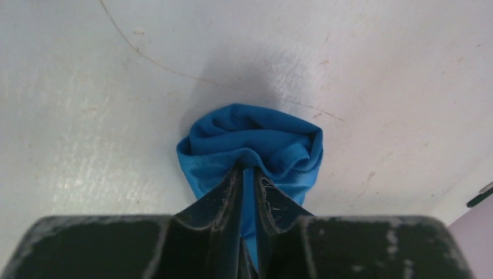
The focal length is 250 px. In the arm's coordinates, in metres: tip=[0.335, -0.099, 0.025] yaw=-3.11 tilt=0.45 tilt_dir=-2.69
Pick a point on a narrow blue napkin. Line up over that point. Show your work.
Narrow blue napkin: at (252, 135)
Going straight down, the gripper lands at: (236, 156)
Gap right in the picture ≈ 0.005 m
Gap up in the picture ≈ 0.027 m
Picture right, in the arm's axes = (cos(yaw), sin(yaw)) = (cos(-3.11), sin(-3.11)) = (-1.000, -0.032)
Picture up, in the arm's axes = (-sin(yaw), cos(yaw)) = (0.032, -1.000)
Move = gap right · picture right + gap up · picture up = 0.005 · (-1.000, -0.032) + 0.027 · (0.032, -1.000) = (-0.004, -0.027) m
New position = tip + move = (0.335, -0.099) + (-0.004, -0.027) = (0.331, -0.126) m
Length of the move = √((-0.004)² + (-0.027)²) = 0.027 m
Lined up before moving (within 0.02 m)? 0.027 ≥ 0.02, so no
